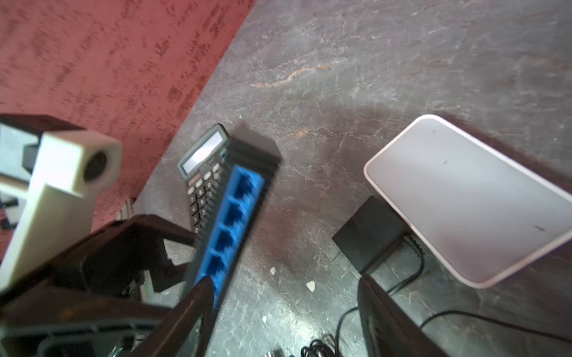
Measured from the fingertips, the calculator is 28.8 centimetres away.
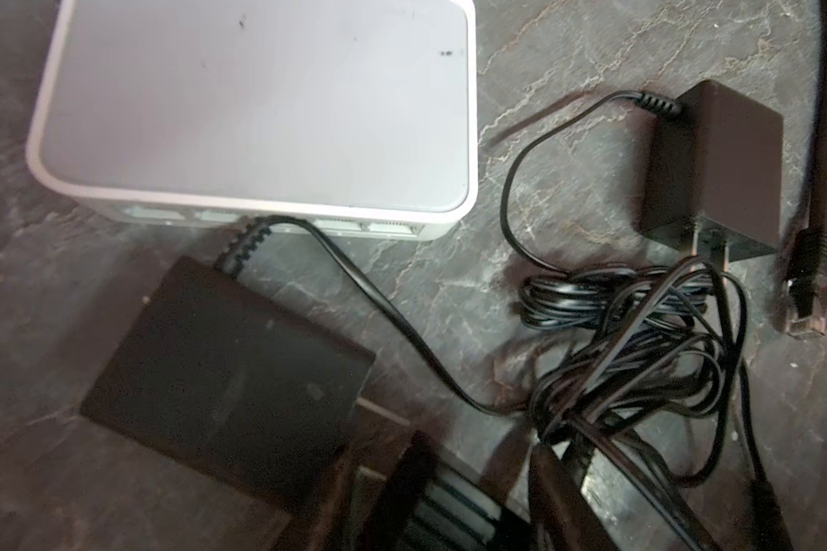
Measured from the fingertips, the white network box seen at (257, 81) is 10.0 centimetres away.
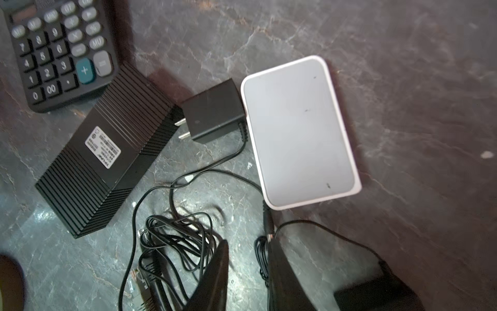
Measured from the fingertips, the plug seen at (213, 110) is 9.8 centimetres away.
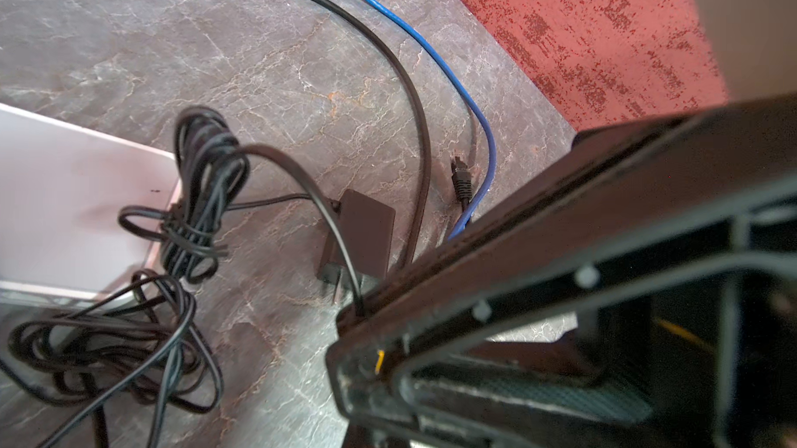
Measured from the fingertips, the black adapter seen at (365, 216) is 10.2 centimetres away.
